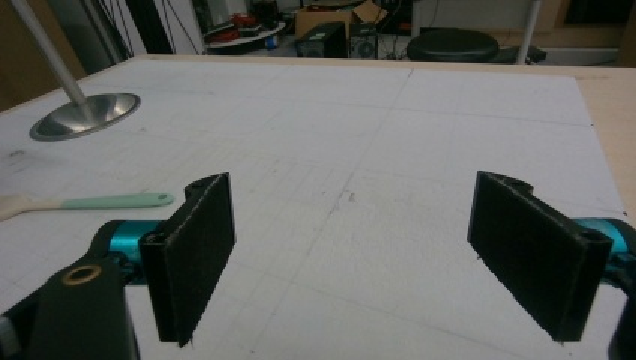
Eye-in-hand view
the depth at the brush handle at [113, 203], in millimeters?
About 295 mm.
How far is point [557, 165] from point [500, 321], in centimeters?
About 16.6 cm apart.
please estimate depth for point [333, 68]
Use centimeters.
51.6 cm from the camera.
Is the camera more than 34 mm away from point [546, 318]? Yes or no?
Yes
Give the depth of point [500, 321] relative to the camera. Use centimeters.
Roughly 17.7 cm from the viewpoint.
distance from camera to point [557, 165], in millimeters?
The camera is 272 mm from point [557, 165].
